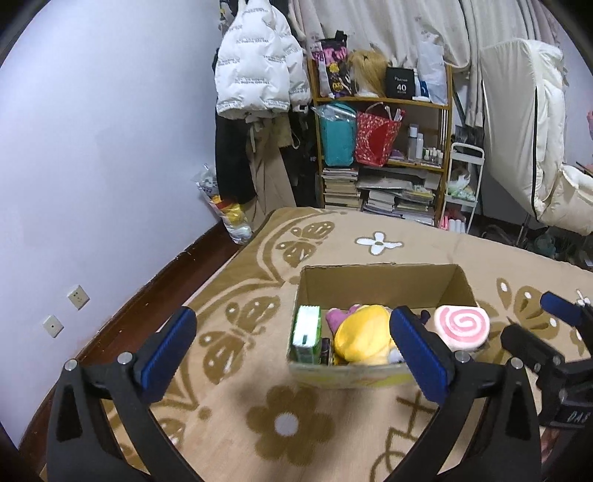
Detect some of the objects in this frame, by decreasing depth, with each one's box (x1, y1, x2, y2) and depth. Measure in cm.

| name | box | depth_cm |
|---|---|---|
| teal bag | [320, 102, 356, 167] | 101.7 |
| red bag | [355, 103, 405, 166] | 92.6 |
| black box | [385, 67, 416, 100] | 80.1 |
| white rolling cart | [440, 143, 485, 233] | 78.8 |
| white puffer jacket | [215, 0, 311, 119] | 70.7 |
| cardboard box | [287, 264, 477, 389] | 31.6 |
| yellow plush toy | [334, 305, 397, 365] | 22.8 |
| green and white box | [292, 306, 321, 364] | 22.8 |
| pink swirl plush | [433, 306, 490, 351] | 18.8 |

